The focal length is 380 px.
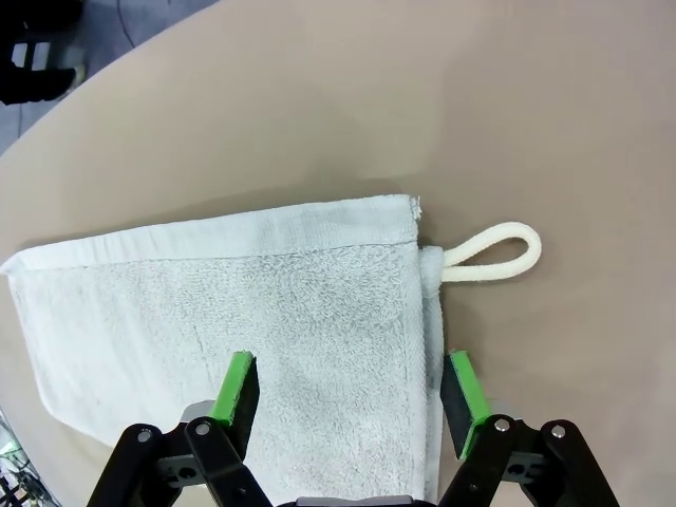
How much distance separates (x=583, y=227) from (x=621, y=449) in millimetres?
115

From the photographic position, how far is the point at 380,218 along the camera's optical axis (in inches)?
5.36

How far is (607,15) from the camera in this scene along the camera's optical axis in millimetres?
93

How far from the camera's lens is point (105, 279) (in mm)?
203

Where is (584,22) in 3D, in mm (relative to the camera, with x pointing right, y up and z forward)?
(89, 86, 98)

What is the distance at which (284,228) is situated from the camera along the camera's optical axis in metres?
0.152

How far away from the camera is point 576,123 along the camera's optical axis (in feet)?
0.365

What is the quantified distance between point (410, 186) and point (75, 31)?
203.0 centimetres

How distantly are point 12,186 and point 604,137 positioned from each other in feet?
1.329

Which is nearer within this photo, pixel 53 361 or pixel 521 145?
pixel 521 145

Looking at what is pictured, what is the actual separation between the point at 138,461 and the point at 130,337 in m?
0.148

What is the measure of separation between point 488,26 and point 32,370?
1.636 ft

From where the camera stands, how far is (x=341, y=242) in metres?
0.146

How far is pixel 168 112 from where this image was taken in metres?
0.166

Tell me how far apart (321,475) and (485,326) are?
0.117m

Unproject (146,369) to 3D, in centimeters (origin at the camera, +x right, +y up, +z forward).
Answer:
(-12.0, -6.7, 21.1)

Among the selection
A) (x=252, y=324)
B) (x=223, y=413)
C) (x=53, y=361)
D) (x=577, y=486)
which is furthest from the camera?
(x=53, y=361)

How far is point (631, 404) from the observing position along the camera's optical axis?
0.417 ft

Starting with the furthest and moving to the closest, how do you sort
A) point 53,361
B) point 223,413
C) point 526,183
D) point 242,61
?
1. point 53,361
2. point 242,61
3. point 526,183
4. point 223,413

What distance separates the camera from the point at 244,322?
0.176 m

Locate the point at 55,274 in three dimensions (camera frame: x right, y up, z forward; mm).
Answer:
(-208, -10, 227)

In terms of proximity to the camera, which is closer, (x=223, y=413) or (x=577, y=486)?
(x=577, y=486)

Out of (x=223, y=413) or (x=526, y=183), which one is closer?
(x=223, y=413)
